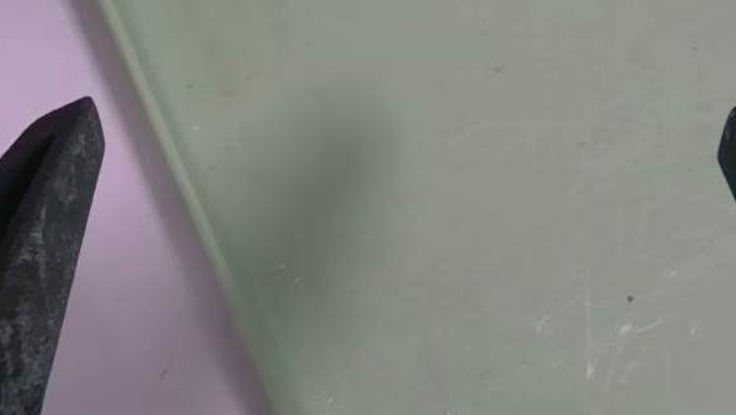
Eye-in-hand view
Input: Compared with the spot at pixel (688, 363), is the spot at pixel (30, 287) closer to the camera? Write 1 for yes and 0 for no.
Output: 1
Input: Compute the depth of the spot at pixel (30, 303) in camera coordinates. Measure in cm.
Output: 9.4 centimetres.
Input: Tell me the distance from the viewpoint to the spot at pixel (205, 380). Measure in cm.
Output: 19.4 centimetres.
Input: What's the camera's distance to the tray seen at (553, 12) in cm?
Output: 21.2 centimetres.
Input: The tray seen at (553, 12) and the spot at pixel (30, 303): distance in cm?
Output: 15.8 centimetres.
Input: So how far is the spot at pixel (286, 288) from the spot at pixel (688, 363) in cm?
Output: 10.2 centimetres.
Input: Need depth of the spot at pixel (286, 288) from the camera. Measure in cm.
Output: 19.7 centimetres.
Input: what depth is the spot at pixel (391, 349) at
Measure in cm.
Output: 20.0 centimetres.
